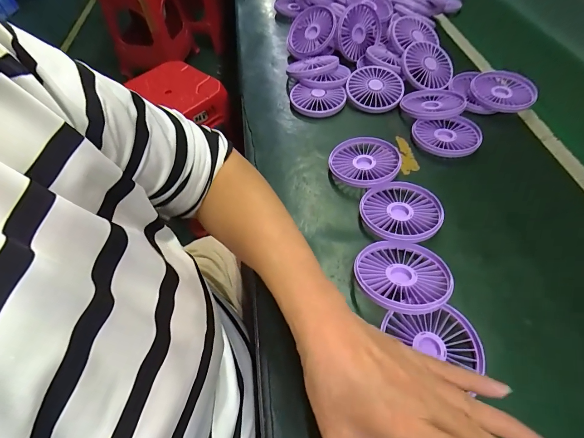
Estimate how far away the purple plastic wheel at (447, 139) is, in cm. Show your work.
Endpoints: (413, 140), (482, 134)
True size ≈ 9.6 cm
Apparent size = √((482 − 413)² + (140 − 134)²) = 69 px
Focal length ≈ 310 px
Distance = focal length × true size ÷ apparent size = 310 × 9.6 ÷ 69 = 43.1 cm
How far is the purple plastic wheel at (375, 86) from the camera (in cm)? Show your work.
Endpoints: (345, 89), (404, 89)
True size ≈ 9.4 cm
Apparent size = 404 − 345 = 59 px
Distance = focal length × true size ÷ apparent size = 310 × 9.4 ÷ 59 = 49.4 cm
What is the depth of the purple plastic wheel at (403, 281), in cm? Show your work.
Endpoints: (354, 277), (453, 278)
True size ≈ 9.6 cm
Apparent size = √((453 − 354)² + (278 − 277)²) = 99 px
Distance = focal length × true size ÷ apparent size = 310 × 9.6 ÷ 99 = 30.1 cm
